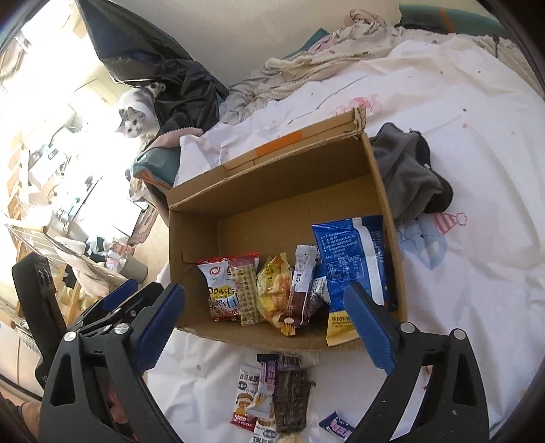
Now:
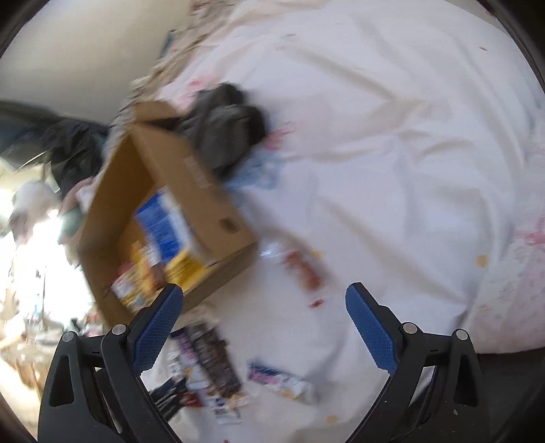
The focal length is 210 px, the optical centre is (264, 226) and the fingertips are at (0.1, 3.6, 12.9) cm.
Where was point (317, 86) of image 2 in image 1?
[491, 192]
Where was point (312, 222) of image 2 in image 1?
[455, 321]
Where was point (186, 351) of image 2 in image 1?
[268, 380]
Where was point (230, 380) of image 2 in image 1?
[298, 421]
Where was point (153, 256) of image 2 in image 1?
[300, 280]
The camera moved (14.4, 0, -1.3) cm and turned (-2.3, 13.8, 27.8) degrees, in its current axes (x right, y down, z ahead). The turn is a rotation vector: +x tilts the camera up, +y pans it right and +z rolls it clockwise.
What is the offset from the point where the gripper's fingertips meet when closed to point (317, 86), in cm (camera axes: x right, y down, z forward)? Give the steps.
Same point in image 1: (491, 192)
Lens distortion: too large to triangulate
Depth by eye ≈ 22.5 cm
Right of the camera ≈ 7.1 cm
Down from the camera ≈ -18.5 cm
Offset = (right, down, depth) − fingertips = (7.1, -18.5, 22.5) − (0.1, 3.6, 12.9) = (7.0, -22.1, 9.6) cm
Is that point where the fingertips would close? no
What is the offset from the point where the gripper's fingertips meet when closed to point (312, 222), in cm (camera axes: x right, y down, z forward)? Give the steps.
Same point in image 1: (455, 321)
Lens distortion: too large to triangulate
Depth by eye ≈ 19.9 cm
Right of the camera = (x − centre x) × depth / focal length = (312 − 264) × 19.9 / 210 = 4.5 cm
Down from the camera = (y − centre y) × depth / focal length = (222 − 226) × 19.9 / 210 = -0.4 cm
Offset = (right, down, depth) − fingertips = (4.5, -0.4, 19.9) − (0.1, 3.6, 12.9) = (4.4, -4.0, 7.0) cm
Is that point where the fingertips would close? no
